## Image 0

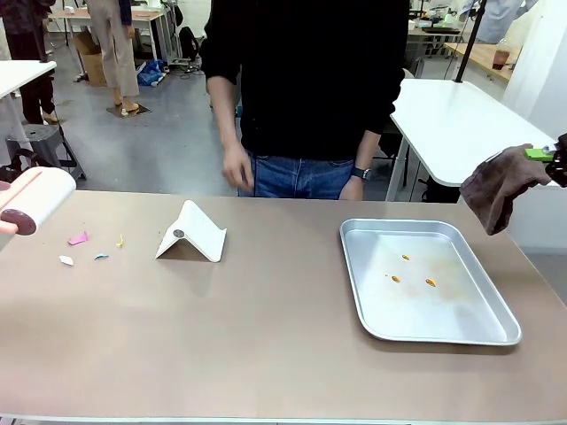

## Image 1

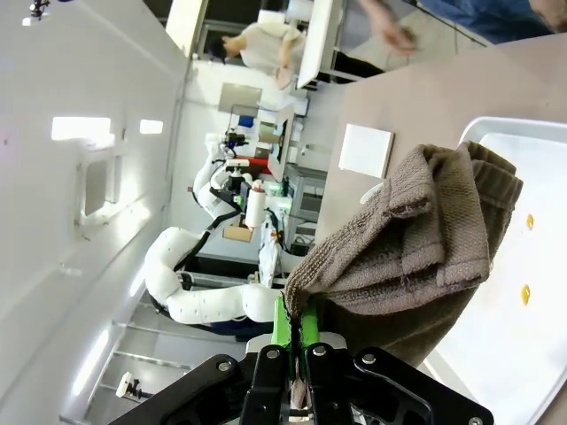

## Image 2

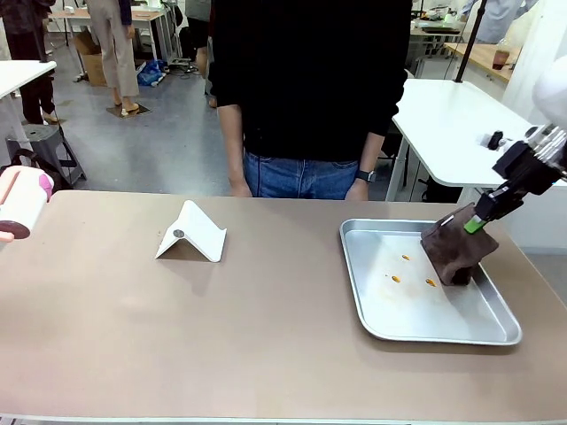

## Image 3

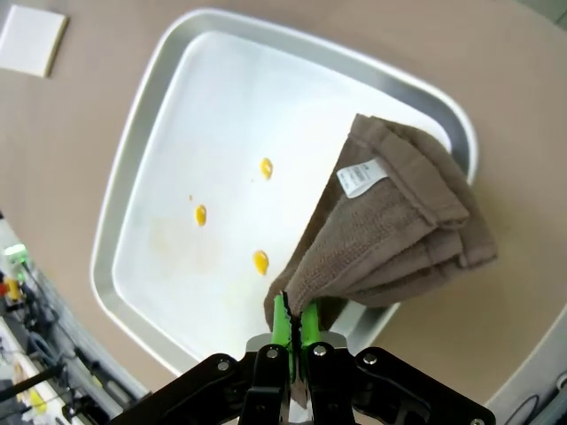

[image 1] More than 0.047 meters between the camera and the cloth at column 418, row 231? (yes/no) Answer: yes
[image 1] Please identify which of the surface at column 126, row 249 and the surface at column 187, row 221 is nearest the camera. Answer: the surface at column 126, row 249
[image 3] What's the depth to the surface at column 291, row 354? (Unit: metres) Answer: 0.11 meters
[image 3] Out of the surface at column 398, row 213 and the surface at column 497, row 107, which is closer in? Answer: the surface at column 398, row 213
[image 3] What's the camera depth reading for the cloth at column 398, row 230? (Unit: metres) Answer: 0.11 meters
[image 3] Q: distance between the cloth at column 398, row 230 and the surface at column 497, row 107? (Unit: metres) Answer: 0.17 meters
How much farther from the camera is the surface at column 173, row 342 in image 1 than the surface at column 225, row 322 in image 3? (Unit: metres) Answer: 3.53 meters
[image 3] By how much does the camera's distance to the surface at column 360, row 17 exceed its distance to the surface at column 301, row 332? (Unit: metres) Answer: 0.11 meters
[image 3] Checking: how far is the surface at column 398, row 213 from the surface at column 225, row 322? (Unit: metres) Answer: 0.25 meters
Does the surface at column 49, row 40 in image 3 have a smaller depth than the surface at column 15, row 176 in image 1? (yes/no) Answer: yes
